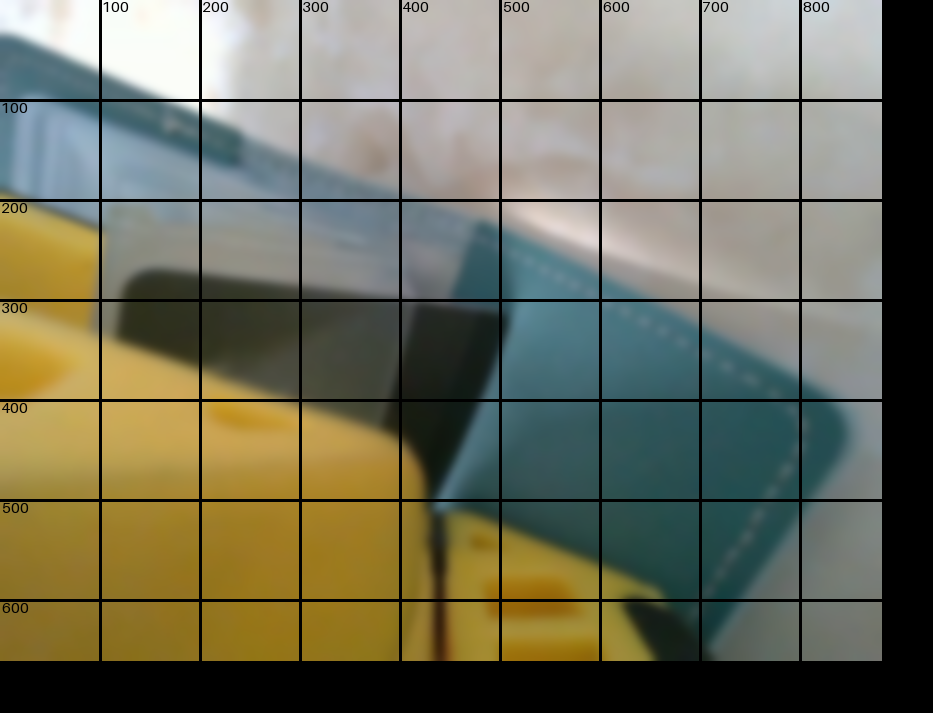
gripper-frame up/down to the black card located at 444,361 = up by 33 millimeters
